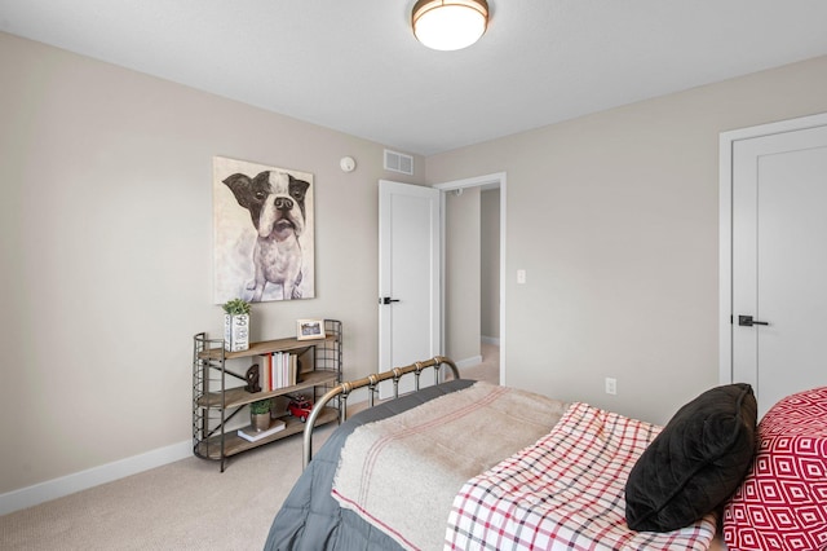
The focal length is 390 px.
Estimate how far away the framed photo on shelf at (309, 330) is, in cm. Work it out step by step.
Endpoints: (296, 330), (325, 330)
Actual span ≈ 23.2 cm
Apparent span = 325 - 296 = 29 px
Depth = focal length * actual span / apparent span = 390 * 23.2 / 29 = 312.0 cm
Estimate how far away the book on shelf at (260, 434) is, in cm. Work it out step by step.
Endpoints: (237, 435), (286, 423)
Actual span ≈ 36.3 cm
Apparent span = sqrt((286 - 237)^2 + (435 - 423)^2) = 50 px
Depth = focal length * actual span / apparent span = 390 * 36.3 / 50 = 283.1 cm
